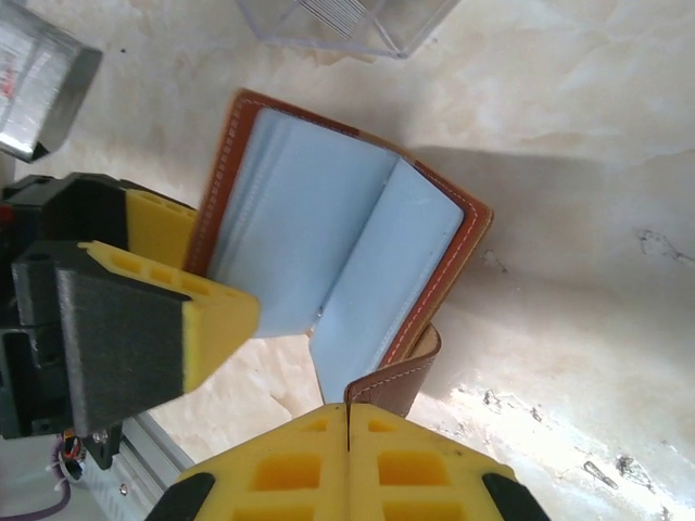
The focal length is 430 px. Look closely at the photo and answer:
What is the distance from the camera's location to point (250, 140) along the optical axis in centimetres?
13.5

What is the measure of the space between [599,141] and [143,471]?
381 millimetres

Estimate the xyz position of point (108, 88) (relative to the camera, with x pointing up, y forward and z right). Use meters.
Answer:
(0.154, 0.368, -0.209)

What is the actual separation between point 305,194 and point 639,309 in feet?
0.380

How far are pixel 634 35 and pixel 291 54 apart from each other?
0.517 feet

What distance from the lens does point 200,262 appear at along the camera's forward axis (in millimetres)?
151

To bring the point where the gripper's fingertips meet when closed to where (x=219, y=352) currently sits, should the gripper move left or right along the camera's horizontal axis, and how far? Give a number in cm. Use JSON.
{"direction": "left", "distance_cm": 4.5}

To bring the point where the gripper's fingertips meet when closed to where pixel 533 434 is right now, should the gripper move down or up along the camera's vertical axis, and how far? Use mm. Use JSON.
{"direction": "down", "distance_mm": 26}

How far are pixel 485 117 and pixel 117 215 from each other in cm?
17.0

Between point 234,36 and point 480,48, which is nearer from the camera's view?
point 480,48

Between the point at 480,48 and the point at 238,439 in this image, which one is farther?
the point at 238,439

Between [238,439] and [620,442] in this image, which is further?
[238,439]

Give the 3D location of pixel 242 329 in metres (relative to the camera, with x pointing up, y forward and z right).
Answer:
(-0.024, 0.158, -0.039)

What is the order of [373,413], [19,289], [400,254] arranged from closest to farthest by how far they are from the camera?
[373,413] < [19,289] < [400,254]

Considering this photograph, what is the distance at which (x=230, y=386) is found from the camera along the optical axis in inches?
10.52

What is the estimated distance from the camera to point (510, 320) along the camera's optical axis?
0.159m

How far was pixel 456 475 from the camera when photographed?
0.063m

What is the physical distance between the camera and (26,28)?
124 millimetres

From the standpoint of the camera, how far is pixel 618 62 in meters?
0.135

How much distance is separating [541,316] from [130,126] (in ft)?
1.104

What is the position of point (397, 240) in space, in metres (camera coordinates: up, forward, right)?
(0.009, 0.153, 0.018)

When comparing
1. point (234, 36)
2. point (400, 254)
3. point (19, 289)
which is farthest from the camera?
point (234, 36)

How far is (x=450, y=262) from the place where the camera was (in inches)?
5.21

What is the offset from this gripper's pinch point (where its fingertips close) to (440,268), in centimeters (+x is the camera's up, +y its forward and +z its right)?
(3.4, 4.1, 2.8)

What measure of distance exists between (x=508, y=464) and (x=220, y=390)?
182mm

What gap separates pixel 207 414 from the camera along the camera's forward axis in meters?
0.283

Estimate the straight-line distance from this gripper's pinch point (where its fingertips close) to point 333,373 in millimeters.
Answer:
81
